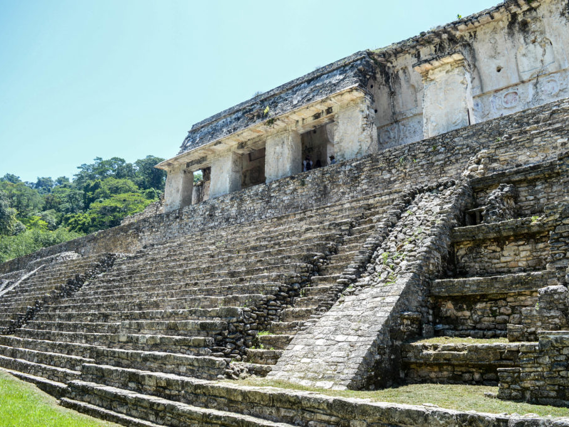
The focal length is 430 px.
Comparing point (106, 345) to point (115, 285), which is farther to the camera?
point (115, 285)

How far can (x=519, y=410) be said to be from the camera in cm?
300

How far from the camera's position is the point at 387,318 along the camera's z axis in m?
4.47

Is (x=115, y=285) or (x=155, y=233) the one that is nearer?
(x=115, y=285)

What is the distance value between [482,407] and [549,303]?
155 cm

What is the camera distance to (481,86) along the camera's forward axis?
12731mm

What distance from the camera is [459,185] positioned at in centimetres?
688

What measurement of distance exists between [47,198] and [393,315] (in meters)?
51.4

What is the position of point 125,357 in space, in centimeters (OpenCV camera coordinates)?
(-231, 209, 625)

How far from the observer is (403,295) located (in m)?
4.82

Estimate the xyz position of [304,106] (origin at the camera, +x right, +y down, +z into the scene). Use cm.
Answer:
(62, -333, 1334)

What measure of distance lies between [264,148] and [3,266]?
15167mm

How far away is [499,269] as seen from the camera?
5436 mm

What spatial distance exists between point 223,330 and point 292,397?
197 cm

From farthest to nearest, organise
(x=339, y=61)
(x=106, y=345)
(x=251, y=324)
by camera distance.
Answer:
1. (x=339, y=61)
2. (x=106, y=345)
3. (x=251, y=324)

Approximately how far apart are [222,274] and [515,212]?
4.95 m

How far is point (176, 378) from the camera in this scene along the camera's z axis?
503 centimetres

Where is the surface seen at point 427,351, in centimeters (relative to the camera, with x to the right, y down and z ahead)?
(147, 141, 435)

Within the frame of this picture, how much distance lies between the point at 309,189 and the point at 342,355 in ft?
24.5

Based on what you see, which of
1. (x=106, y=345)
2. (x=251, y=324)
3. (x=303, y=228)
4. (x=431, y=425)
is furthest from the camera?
(x=303, y=228)

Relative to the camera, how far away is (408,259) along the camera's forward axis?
18.1ft

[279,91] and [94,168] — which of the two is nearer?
[279,91]

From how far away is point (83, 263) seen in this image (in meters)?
13.8
